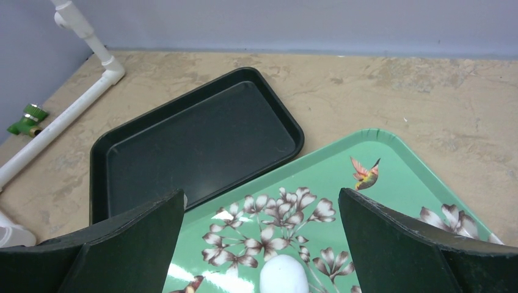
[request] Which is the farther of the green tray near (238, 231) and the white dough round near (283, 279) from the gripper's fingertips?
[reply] The green tray
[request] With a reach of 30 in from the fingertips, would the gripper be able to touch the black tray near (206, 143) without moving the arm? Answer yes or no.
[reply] Yes
